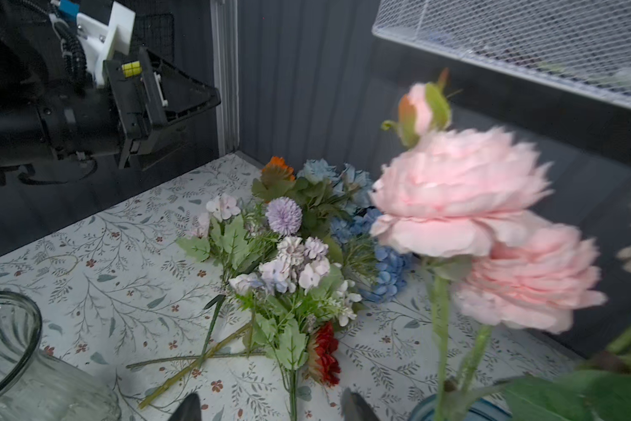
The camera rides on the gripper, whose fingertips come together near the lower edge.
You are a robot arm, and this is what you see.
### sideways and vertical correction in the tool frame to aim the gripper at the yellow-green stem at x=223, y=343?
left: 7.5cm, down: 23.3cm

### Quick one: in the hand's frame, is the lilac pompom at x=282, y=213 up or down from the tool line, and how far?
down: 7.2cm

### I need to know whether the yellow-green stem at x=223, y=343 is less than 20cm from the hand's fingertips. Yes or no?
no

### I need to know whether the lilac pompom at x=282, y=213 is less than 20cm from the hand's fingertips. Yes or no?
no

